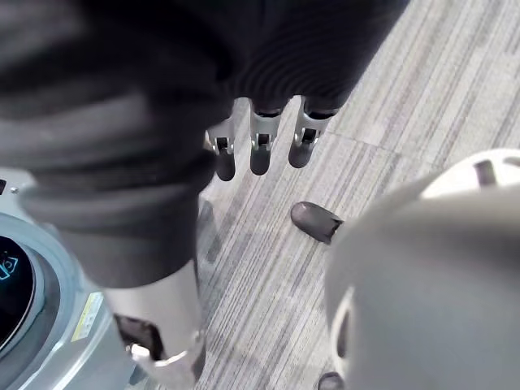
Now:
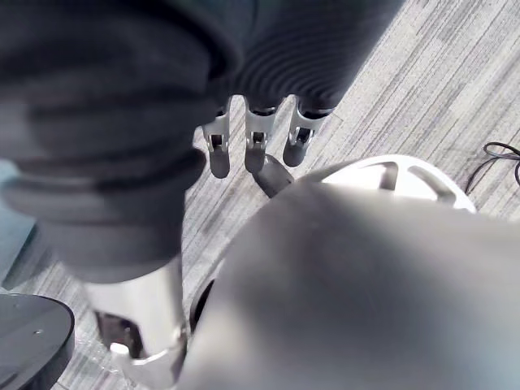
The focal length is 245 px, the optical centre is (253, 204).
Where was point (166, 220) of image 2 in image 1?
on the gripper
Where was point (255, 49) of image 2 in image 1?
on the gripper
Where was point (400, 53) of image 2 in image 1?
[501, 98]
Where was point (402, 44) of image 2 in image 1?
[501, 89]
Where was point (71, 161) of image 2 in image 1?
on the gripper
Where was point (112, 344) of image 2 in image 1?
on the gripper
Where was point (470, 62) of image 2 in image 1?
out of view
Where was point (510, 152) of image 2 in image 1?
out of view
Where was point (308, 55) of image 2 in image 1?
on the gripper
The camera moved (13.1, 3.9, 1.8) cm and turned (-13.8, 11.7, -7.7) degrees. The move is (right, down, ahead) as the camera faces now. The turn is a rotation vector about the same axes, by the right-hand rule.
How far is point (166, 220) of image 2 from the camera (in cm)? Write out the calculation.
In image 1: it moves with the camera, so can't triangulate
Depth ≈ 6.0 cm
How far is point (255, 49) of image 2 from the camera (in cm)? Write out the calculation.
In image 1: it moves with the camera, so can't triangulate
Depth ≈ 6.0 cm
